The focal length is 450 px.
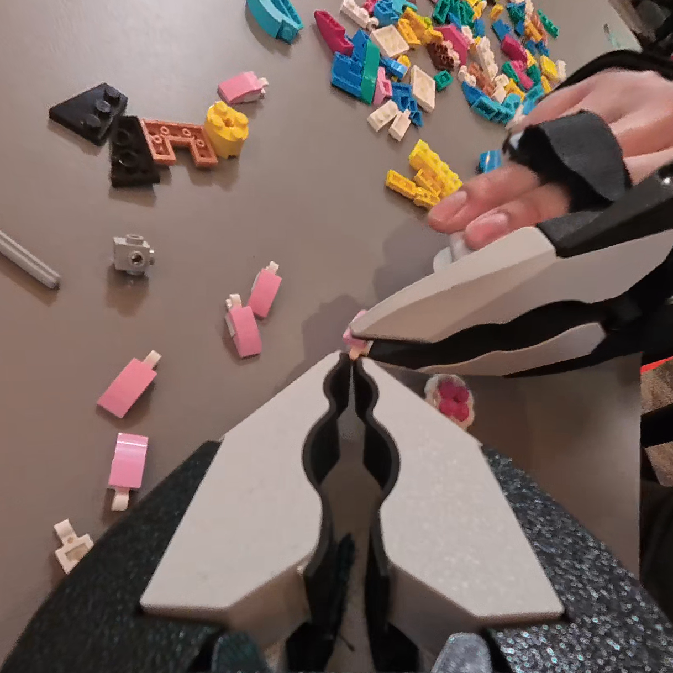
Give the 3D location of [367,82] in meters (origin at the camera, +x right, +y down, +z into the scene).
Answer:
(0.016, -0.128, 0.253)

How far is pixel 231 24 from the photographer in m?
0.23

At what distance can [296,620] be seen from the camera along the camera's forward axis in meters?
0.07

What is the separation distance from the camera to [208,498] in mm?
79

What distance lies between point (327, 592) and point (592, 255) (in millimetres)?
135

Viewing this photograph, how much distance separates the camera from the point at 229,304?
16.3 centimetres

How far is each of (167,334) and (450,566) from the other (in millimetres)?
118

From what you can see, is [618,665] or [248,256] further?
[248,256]

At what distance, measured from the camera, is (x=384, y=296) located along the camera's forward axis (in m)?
0.21

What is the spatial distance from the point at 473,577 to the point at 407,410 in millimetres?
45

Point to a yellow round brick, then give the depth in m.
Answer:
(226,129), 0.185 m

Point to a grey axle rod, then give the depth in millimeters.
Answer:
(17, 262), 133 millimeters

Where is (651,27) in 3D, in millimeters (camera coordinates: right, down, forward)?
(2340, -2238, 3656)

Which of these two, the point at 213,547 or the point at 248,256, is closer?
the point at 213,547

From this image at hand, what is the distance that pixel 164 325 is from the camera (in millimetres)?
151

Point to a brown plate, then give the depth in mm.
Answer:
(178, 143), 178 mm

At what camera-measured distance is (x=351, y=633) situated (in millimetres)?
138

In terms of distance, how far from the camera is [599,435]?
0.857 ft

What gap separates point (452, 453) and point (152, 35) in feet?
0.66
